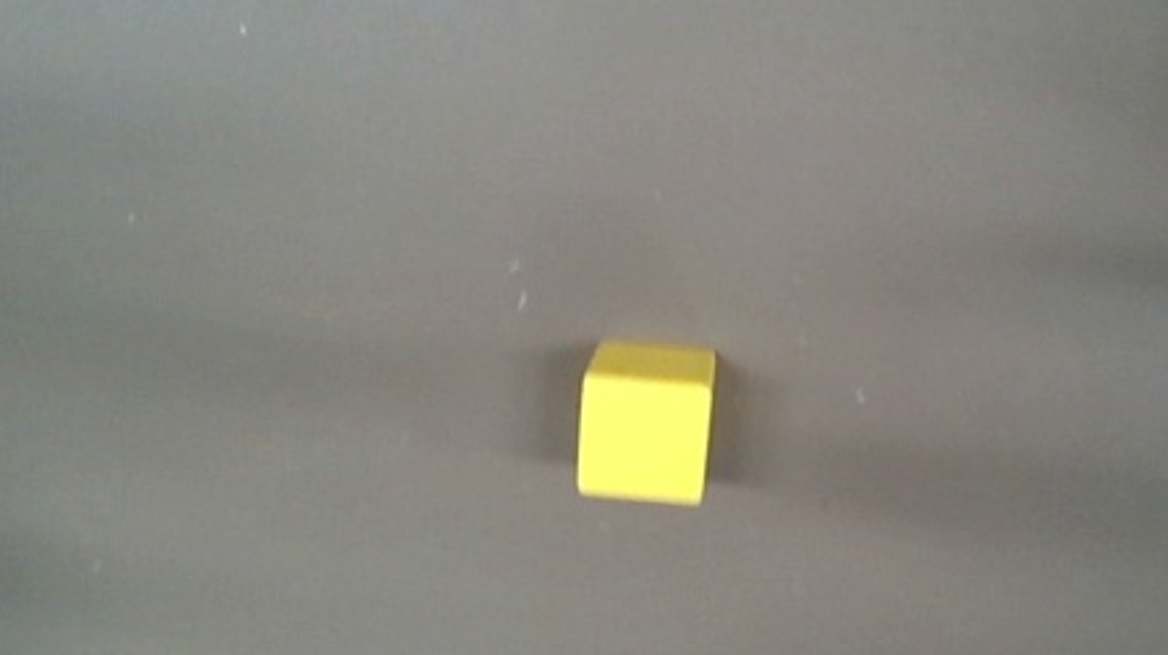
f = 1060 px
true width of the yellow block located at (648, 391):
0.049 meters.
